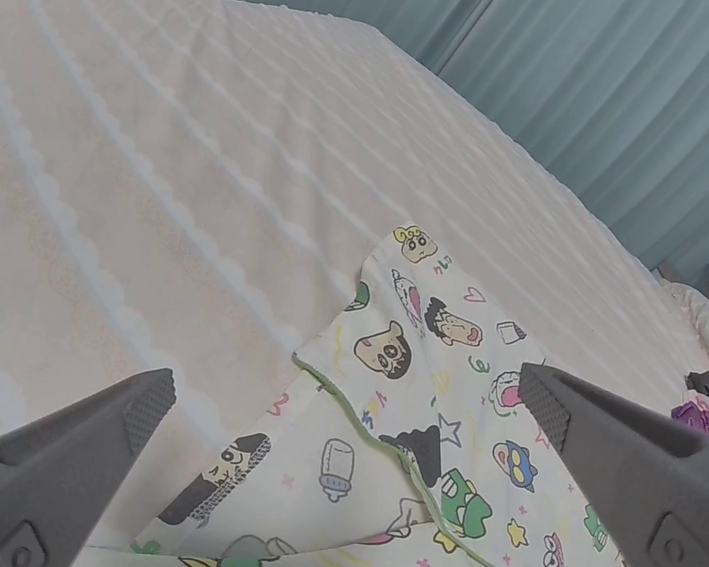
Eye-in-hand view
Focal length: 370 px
Query: Can you tell how far the spot at 122,214 is from the camera, in millimetres?
Result: approximately 218 mm
Query: what's the real distance the spot at 217,456 to the spot at 672,84
Answer in millimetres.
Result: approximately 1708 mm
Query: So which is further, the spot at 437,168 or the spot at 540,154?
Result: the spot at 540,154
